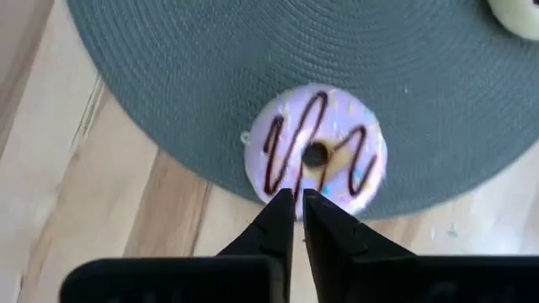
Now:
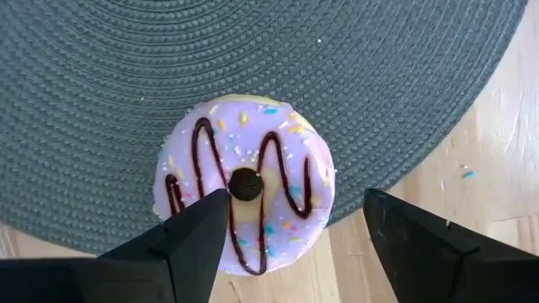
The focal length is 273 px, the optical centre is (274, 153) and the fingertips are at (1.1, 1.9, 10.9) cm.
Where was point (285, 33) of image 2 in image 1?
[387, 72]
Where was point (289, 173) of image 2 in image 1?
[358, 160]
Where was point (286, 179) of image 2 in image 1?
[354, 163]
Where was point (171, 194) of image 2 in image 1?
[272, 129]
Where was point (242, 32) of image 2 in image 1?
[359, 55]
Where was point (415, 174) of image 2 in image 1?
[420, 216]
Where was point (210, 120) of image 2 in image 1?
[328, 96]
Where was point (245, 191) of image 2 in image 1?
[309, 160]
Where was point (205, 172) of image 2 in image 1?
[305, 127]
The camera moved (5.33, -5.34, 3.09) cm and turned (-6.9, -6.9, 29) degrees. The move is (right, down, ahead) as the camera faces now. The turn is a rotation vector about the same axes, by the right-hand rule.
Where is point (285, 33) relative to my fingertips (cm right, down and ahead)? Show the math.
Same point in image 1: (387, 72)
Lens distortion: small
Without the rotation = (387, 72) rotated by (6.9, 6.9, -29) degrees = (365, -28)
Shift in x = 365 - 285 = 80 px
Pixels from centre = 365 - 274 = 91 px
Depth = (focal length × move right - pixels from centre × move ahead) / shift = (273 × 5.33 - 91 × 3.09) / 80 = (1455.09 - 281.19) / 80 = 1173.9 / 80 = 14.7 cm
Right of the camera = (x - centre x) × depth / focal length = (285 - 274) × 14.7 / 273 = 0.6 cm
Down from the camera = (y - centre y) × depth / focal length = (33 - 153) × 14.7 / 273 = -6.5 cm
From the fingertips = (right, down, depth) - fingertips = (0.6, -6.5, 14.7) - (1.1, 1.9, 10.9) = (-0.5, -8.4, 3.8) cm
Would closing now pinch that exact spot? no
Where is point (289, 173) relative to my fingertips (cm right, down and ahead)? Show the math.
Same point in image 1: (358, 160)
Lens distortion: small
Without the rotation = (358, 160) rotated by (6.9, 6.9, -29) degrees = (379, 75)
Shift in y = 75 - 173 = -98 px
Pixels from centre = 75 - 153 = -78 px
Depth = (focal length × move down - pixels from centre × move ahead) / shift = (273 × (-5.34) - (-78) × 3.09) / (-98) = (-1457.82 - (-241.02)) / (-98) = -1216.8 / (-98) = 12.4 cm
Right of the camera = (x - centre x) × depth / focal length = (289 - 274) × 12.4 / 273 = 0.7 cm
Down from the camera = (y - centre y) × depth / focal length = (173 - 153) × 12.4 / 273 = 0.9 cm
From the fingertips = (right, down, depth) - fingertips = (0.7, 0.9, 12.4) - (1.1, 1.9, 10.9) = (-0.4, -1.0, 1.5) cm
Would closing now pinch that exact spot? no
